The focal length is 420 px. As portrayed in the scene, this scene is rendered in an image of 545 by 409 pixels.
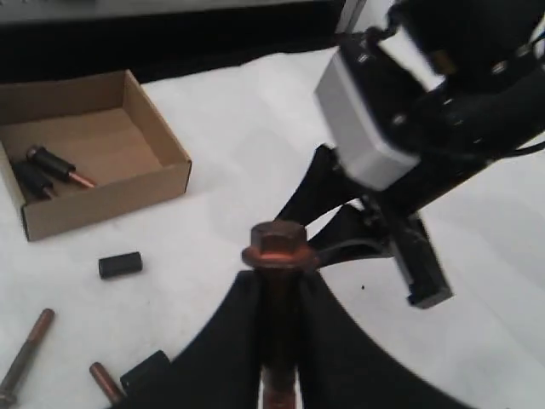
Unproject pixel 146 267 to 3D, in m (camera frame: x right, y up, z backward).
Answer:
(-0.114, -0.074, -0.380)

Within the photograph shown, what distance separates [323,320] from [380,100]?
13.4 cm

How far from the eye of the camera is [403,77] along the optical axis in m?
0.223

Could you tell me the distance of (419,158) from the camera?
0.724ft

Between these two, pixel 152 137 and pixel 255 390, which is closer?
pixel 255 390

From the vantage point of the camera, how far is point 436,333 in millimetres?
424

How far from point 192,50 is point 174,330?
1.474ft

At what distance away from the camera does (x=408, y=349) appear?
0.403 m

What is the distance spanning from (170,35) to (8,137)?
27.5 centimetres

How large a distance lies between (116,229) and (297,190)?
19.7cm

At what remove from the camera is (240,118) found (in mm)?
564

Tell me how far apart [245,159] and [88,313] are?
248 mm

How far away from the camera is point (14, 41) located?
1.560 ft

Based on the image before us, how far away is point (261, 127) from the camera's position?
56.5 centimetres

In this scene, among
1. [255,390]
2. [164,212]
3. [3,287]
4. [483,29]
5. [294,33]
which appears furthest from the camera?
[294,33]

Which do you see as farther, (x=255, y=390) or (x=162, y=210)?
(x=162, y=210)

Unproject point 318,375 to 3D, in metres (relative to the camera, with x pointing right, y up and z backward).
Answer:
(0.008, -0.032, -0.072)

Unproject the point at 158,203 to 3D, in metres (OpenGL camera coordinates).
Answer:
(-0.117, -0.017, -0.432)

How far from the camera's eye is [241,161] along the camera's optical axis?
0.509 meters

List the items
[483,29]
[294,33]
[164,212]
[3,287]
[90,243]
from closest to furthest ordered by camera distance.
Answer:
[483,29] → [3,287] → [90,243] → [164,212] → [294,33]

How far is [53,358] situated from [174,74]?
1.332 ft

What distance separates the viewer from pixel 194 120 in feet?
1.751

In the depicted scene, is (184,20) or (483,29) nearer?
(483,29)
